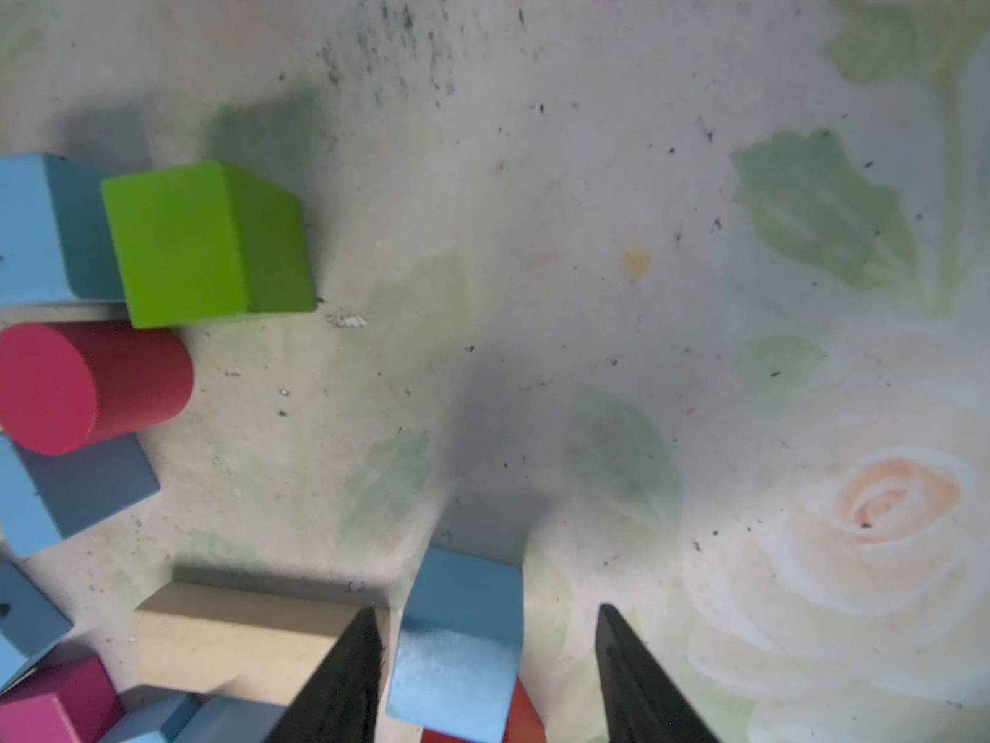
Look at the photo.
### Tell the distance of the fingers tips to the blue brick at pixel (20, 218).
13.3 cm

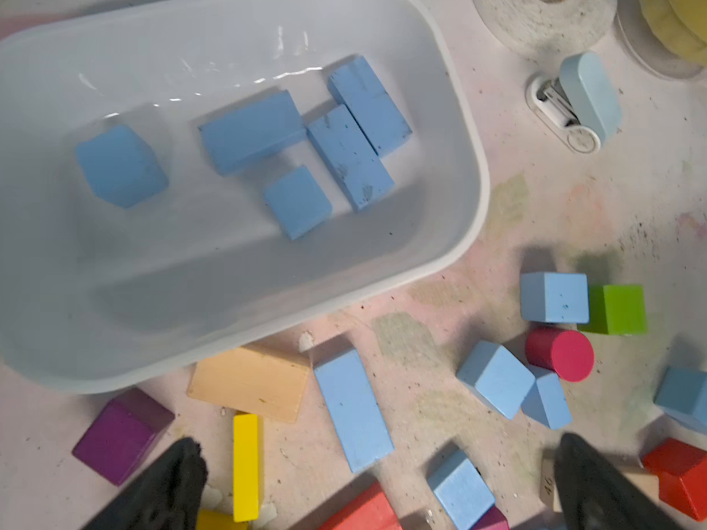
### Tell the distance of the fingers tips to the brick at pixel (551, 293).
18.6 cm

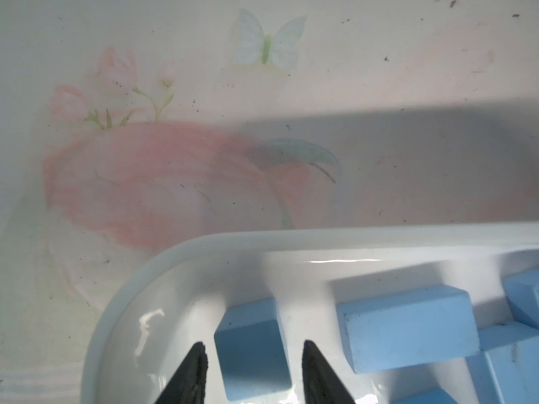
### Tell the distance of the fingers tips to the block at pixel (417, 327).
8.2 cm

